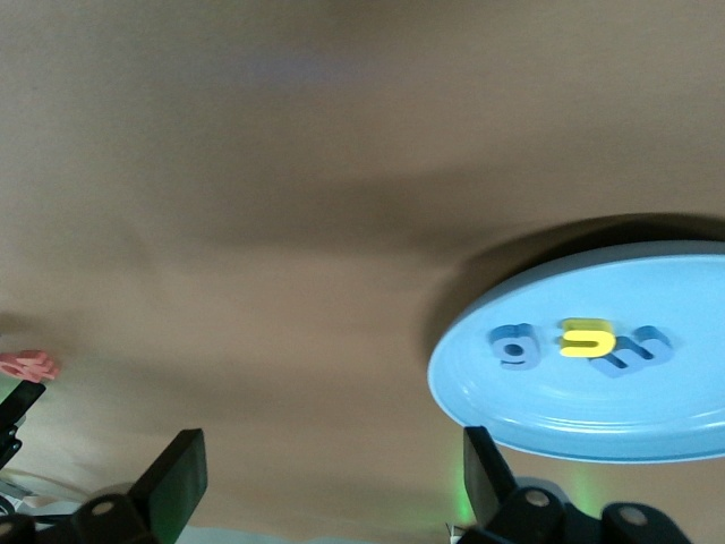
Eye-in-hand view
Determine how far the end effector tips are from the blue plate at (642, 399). 20.1cm
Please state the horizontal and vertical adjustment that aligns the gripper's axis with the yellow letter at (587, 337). Right 12.1cm, up 2.2cm
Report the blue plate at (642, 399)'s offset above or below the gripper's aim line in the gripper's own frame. Down 2.6cm
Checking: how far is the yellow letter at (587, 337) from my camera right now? 21.5cm
